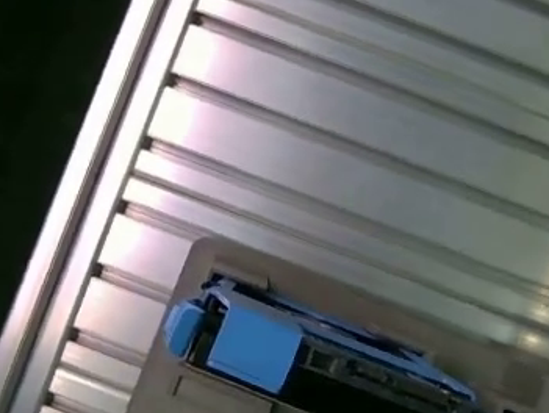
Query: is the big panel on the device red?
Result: no, it's blue
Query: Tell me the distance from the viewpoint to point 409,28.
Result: 0.368 metres from the camera.
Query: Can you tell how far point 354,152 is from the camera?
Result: 0.364 metres from the camera.
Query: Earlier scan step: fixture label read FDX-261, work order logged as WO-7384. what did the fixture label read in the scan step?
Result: FDX-261
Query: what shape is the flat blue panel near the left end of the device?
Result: roughly rectangular
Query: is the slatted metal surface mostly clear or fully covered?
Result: It's mostly clear, with the plate and device only taking up the lower part.
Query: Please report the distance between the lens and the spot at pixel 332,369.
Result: The depth is 0.205 metres.
